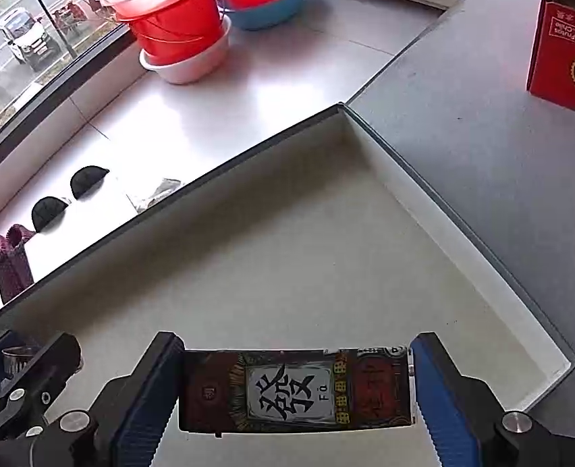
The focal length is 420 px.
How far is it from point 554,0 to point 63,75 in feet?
4.720

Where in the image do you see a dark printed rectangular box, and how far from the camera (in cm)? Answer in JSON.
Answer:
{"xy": [296, 391], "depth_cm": 10.8}

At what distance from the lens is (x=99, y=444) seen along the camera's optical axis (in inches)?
2.71

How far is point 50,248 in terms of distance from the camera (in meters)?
0.792

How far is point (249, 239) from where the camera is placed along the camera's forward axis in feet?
0.839

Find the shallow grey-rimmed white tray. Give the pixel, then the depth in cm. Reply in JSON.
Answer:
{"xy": [488, 303], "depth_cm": 20.3}

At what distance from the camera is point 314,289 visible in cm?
23.0

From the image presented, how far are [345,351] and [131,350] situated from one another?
0.553ft

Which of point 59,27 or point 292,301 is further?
point 59,27

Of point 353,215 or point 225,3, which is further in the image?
point 225,3

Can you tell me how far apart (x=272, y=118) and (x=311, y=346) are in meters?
0.975

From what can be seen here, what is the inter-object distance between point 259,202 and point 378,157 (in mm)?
81

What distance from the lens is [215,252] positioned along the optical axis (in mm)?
256

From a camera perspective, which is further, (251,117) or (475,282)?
(251,117)

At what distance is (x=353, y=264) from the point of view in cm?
23.3

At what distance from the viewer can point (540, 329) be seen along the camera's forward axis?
167mm

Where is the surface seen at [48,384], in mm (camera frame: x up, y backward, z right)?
(-60, -139, -96)

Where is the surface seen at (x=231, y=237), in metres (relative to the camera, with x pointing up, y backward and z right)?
(-0.003, -0.259, -0.035)

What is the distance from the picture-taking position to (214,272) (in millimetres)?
249
